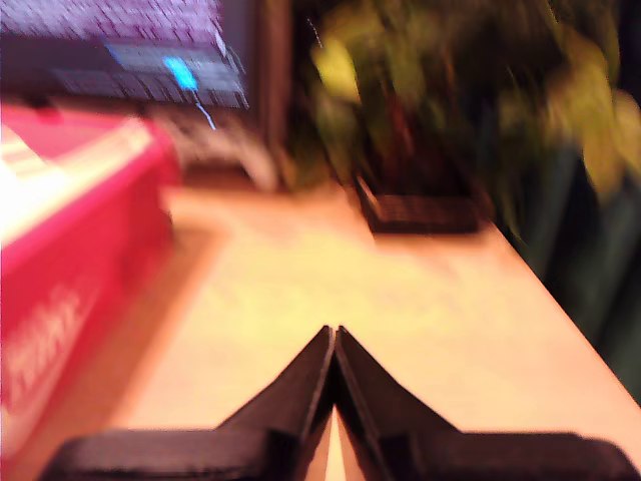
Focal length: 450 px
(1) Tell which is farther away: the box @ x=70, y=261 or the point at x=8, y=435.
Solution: the box @ x=70, y=261
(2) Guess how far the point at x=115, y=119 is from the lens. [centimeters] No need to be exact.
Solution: 37 cm
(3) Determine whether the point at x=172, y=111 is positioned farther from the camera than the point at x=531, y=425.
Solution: yep
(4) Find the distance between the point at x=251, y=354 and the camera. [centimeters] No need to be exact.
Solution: 31 cm
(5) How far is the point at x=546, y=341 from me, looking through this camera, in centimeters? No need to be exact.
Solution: 34 cm
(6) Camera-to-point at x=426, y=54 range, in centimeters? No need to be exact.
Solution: 39 cm
